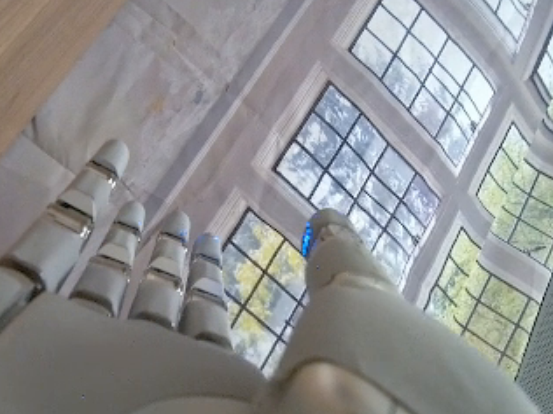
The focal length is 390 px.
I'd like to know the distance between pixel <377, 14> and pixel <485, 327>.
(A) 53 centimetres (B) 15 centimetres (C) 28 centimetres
A
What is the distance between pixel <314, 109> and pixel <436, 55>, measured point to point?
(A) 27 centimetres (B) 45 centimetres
A
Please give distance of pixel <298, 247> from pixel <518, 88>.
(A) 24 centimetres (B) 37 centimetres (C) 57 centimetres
C
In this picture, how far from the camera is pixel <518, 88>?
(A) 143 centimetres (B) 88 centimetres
B
